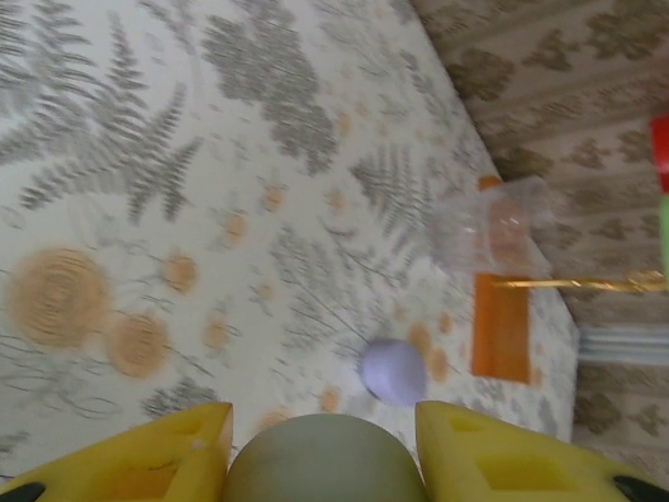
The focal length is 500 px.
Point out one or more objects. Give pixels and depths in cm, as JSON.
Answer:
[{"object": "pale green charging case", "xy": [323, 491], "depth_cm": 7.5}, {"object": "floral desk", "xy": [100, 129], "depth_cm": 21.3}]

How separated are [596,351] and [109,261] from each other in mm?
859

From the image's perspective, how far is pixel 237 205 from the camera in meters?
0.273

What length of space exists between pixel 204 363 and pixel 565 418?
672mm

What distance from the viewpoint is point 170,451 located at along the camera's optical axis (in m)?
0.072

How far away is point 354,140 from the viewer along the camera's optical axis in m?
0.366

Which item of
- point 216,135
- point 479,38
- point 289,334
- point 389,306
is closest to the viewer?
point 216,135

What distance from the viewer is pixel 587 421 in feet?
2.661

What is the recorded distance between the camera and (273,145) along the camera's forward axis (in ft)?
0.978

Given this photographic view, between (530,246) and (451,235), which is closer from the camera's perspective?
(530,246)

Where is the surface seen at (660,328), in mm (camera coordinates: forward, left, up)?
(794, -517, -124)

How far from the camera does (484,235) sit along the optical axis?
1.339 feet

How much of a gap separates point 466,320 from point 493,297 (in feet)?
0.153

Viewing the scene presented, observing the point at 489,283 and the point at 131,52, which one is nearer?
the point at 131,52

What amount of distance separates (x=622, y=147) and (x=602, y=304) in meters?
0.341

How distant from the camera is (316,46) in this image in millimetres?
338

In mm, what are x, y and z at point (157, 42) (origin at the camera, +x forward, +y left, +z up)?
(239, 88, 103)

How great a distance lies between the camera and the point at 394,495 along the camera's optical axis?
7.7 cm
